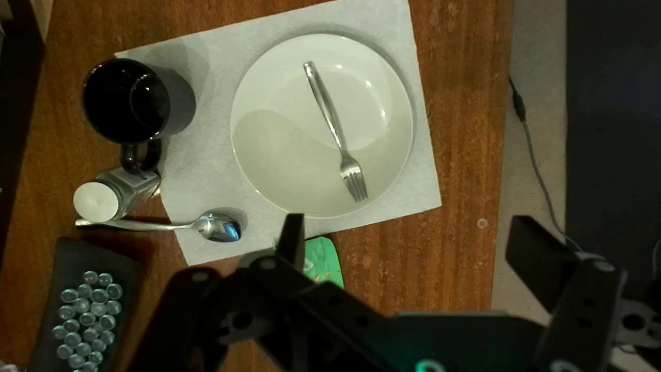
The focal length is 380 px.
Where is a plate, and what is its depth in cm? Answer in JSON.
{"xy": [283, 143], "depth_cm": 47.6}
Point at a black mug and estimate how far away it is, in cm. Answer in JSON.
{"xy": [138, 97], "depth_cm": 44.8}
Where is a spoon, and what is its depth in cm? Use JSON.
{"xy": [214, 225], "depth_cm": 47.5}
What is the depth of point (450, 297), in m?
0.548
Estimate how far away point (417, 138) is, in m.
0.492
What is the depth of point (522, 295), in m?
1.481
